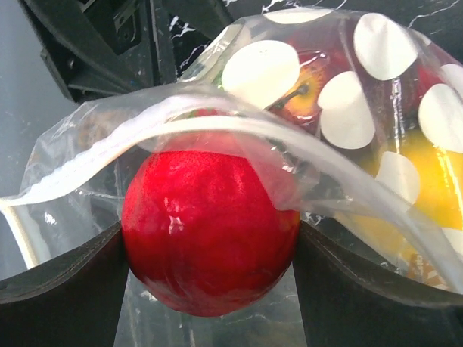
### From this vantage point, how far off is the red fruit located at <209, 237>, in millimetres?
I'd estimate 107 mm.

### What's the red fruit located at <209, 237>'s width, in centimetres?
6.6 cm

